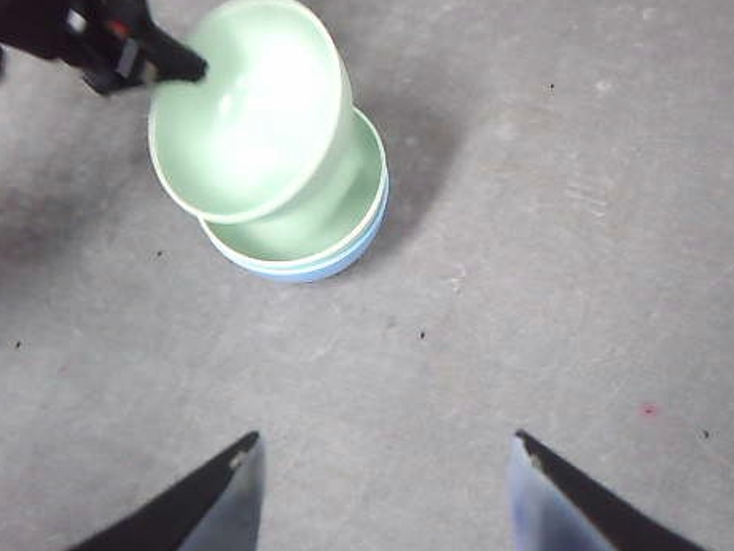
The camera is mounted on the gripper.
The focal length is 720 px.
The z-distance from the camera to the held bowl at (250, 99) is 0.449 m.
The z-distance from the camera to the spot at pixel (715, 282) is 0.502 m.
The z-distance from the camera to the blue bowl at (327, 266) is 0.486 m.
